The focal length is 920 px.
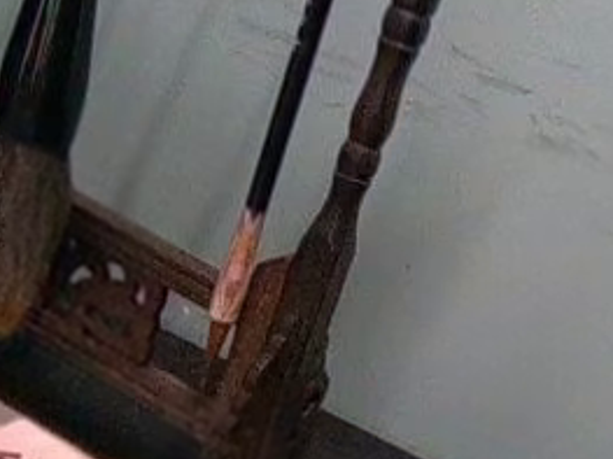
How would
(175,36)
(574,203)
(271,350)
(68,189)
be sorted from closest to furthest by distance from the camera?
(271,350) → (68,189) → (574,203) → (175,36)

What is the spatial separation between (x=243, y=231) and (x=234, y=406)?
0.174 feet

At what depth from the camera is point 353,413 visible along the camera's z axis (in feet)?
1.442

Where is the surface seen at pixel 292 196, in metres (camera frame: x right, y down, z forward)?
(-0.005, -0.014, 0.436)

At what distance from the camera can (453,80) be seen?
394 millimetres

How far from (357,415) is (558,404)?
98 millimetres

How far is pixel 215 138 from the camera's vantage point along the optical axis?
448mm

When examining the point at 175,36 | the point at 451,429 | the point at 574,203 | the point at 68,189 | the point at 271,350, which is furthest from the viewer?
the point at 175,36

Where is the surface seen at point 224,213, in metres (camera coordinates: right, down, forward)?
(-0.037, -0.007, 0.453)

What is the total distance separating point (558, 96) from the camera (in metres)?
0.376

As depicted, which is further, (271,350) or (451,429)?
(451,429)

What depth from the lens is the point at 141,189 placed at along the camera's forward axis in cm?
47.0

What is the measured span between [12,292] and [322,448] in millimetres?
161

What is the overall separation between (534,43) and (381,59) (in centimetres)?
13.9

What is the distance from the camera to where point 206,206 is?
0.457 metres

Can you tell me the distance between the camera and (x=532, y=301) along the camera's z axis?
0.393 meters

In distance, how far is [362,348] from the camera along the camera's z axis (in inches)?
17.00

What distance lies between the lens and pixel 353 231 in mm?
280

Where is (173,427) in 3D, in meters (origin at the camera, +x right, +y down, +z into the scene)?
(-0.056, 0.084, 0.394)

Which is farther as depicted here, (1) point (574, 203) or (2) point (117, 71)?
(2) point (117, 71)

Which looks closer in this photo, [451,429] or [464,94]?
[464,94]

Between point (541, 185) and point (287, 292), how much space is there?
0.488 ft

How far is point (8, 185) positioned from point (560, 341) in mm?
227
